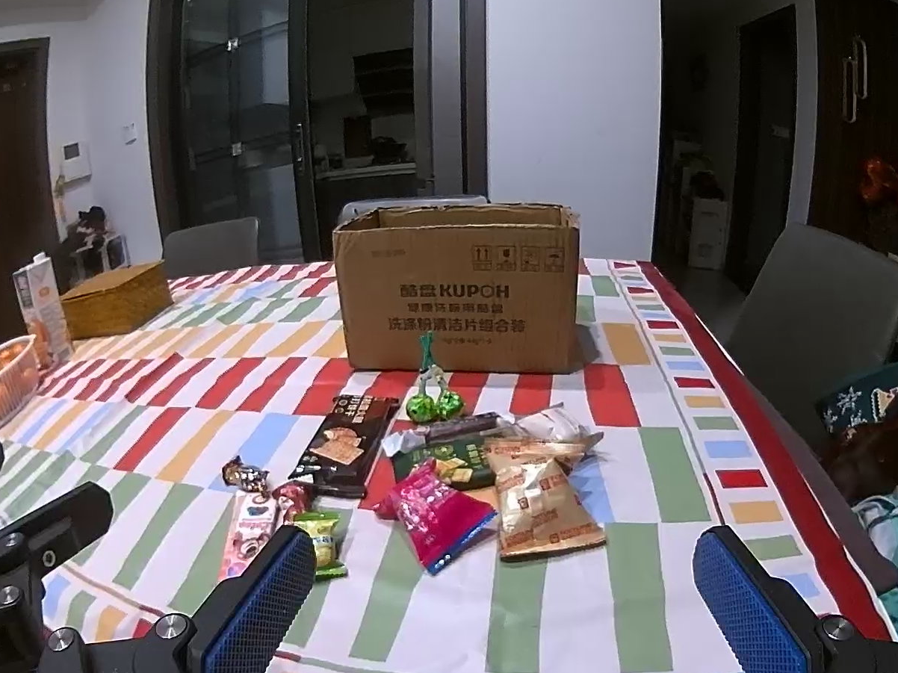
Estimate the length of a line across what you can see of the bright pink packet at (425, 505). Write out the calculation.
Real size ≈ 5.6 cm
Edges: (401, 481), (465, 545)
Apparent size = √((465 - 401)² + (545 - 481)²) = 91 px
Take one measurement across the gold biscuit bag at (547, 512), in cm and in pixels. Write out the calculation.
Real size ≈ 5.9 cm
Edges: (539, 458), (553, 552)
Apparent size = √((553 - 539)² + (552 - 458)²) = 95 px
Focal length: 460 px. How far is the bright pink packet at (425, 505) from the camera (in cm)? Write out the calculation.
Distance = focal length × real size / apparent size = 460 × 5.6 / 91 = 28.3 cm
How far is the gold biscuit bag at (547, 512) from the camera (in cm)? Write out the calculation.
Distance = focal length × real size / apparent size = 460 × 5.9 / 95 = 28.6 cm
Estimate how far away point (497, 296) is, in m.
0.42
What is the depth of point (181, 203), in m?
1.67
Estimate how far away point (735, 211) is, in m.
3.07
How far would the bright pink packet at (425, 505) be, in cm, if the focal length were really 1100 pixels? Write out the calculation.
Distance = focal length × real size / apparent size = 1100 × 5.6 / 91 = 67.7 cm
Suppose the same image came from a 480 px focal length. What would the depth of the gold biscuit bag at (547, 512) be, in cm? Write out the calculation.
Distance = focal length × real size / apparent size = 480 × 5.9 / 95 = 29.8 cm
